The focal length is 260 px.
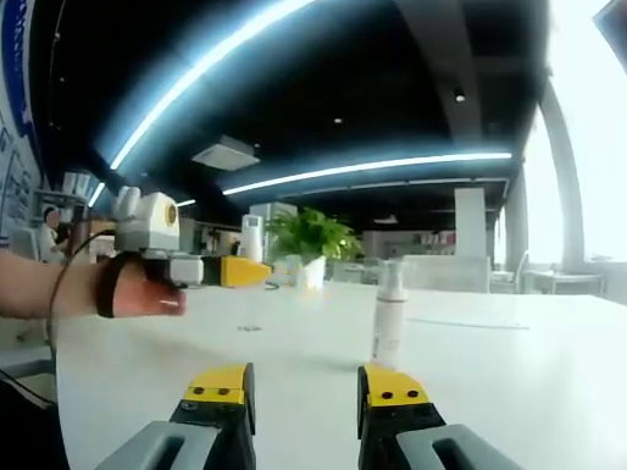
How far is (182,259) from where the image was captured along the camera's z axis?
0.725 ft

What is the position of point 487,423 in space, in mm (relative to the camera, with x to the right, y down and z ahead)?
(133, 142, 124)

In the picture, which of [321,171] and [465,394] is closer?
[465,394]

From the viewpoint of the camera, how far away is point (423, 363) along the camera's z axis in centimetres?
26.9

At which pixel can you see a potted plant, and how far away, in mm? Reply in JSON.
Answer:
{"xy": [306, 236], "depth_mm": 952}

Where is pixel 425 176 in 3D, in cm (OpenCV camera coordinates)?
(212.4, -113.2, 454.7)

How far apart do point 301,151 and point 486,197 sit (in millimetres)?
4153

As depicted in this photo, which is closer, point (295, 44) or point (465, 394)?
point (465, 394)

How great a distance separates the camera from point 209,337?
0.324 metres

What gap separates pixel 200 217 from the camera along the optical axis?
540.0 cm

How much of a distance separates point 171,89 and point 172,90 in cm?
2.2

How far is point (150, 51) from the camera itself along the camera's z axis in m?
1.730

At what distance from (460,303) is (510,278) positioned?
2.128 meters

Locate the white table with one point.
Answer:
(523, 370)

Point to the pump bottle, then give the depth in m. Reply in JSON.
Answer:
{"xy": [388, 320], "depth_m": 0.253}

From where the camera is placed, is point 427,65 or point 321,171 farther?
point 321,171

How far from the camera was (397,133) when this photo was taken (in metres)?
3.240

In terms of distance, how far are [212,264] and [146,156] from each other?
4844 mm

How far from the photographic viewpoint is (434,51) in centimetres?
173.9

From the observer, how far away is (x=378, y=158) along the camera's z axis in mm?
3916
